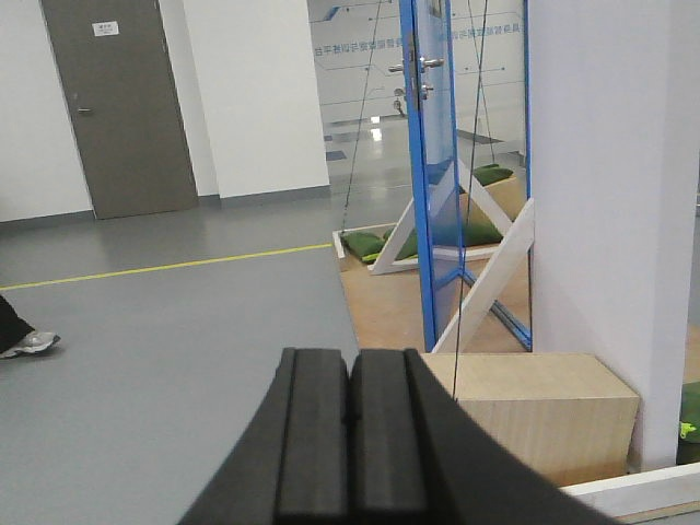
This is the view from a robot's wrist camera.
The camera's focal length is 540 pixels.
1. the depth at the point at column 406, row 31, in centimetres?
About 159.4 cm
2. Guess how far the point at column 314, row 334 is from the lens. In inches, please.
About 87.0 in
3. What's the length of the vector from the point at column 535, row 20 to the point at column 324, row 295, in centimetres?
About 155.0 cm
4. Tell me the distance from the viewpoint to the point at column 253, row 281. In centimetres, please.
About 287.2 cm
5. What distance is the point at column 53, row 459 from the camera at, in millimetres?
About 1601 mm
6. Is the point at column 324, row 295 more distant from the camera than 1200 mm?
Yes
